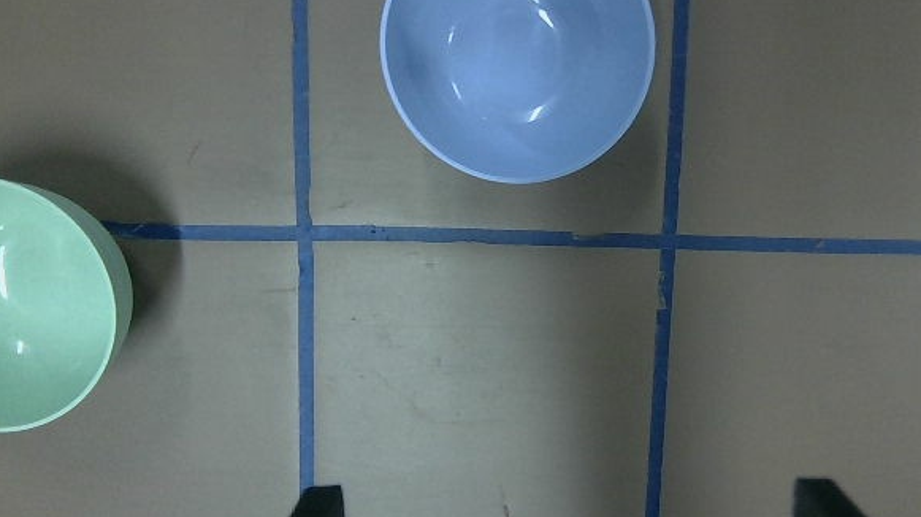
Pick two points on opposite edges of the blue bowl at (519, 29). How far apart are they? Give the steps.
True size ≈ 15.1 cm
Opposite edges: (381, 43), (653, 43)
Size in pixels = 653 - 381 = 272 px
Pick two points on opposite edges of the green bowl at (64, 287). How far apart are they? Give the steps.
True size ≈ 12.6 cm
Opposite edges: (63, 197), (63, 414)
Size in pixels = 414 - 197 = 217 px
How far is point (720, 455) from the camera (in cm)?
52.4
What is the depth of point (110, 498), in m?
0.518
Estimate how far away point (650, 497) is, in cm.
52.7
